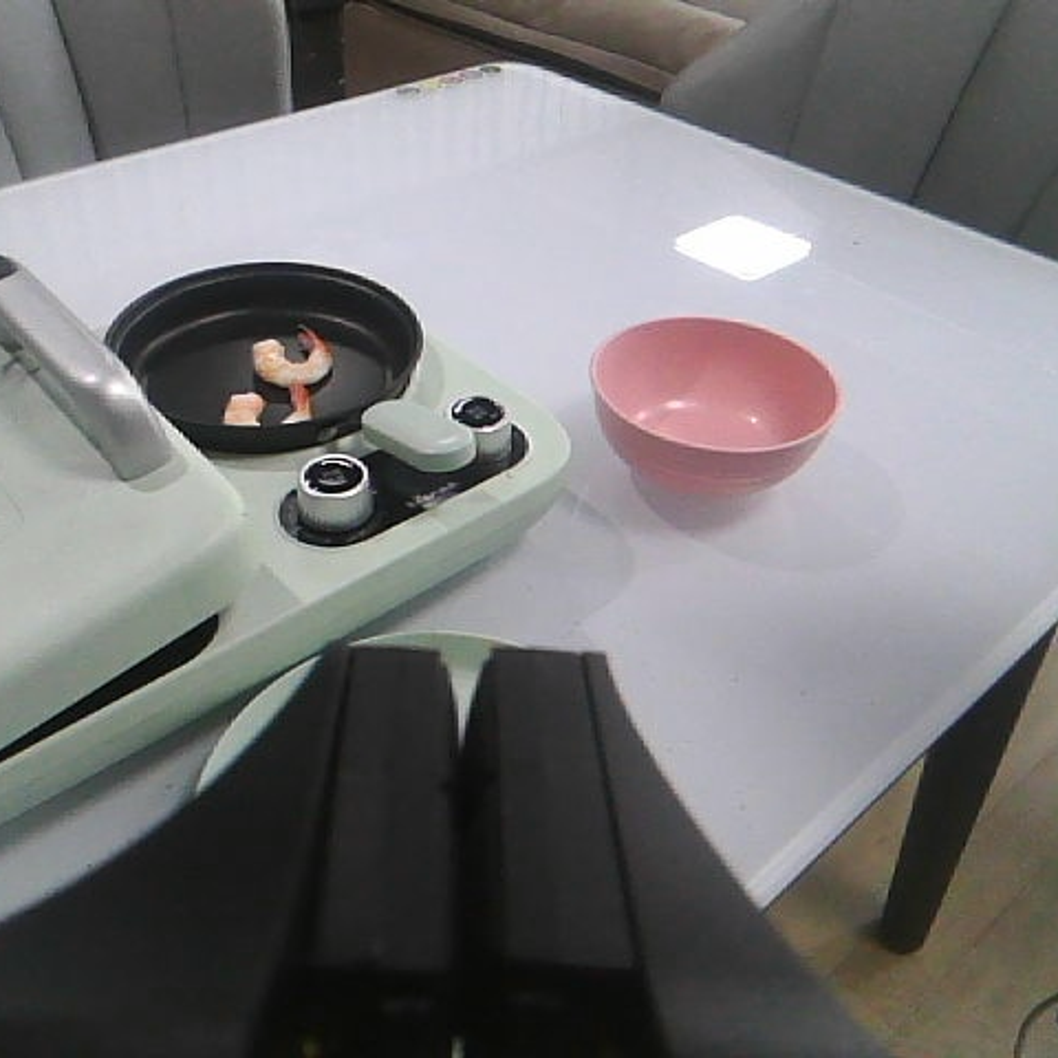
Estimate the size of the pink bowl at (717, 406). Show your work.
True size ≈ 14.0 cm
Opposite edges: (596, 405), (838, 405)
Size in the image = 838 − 596 = 242 px
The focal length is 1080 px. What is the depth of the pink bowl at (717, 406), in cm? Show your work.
Depth = focal length × true size / size in the image = 1080 × 14.0 / 242 = 62.5 cm
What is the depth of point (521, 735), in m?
0.094
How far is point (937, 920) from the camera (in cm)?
129.6
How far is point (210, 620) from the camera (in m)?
0.443
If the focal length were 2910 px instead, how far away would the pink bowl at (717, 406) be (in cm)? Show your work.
Depth = focal length × true size / size in the image = 2910 × 14.0 / 242 = 168.3 cm
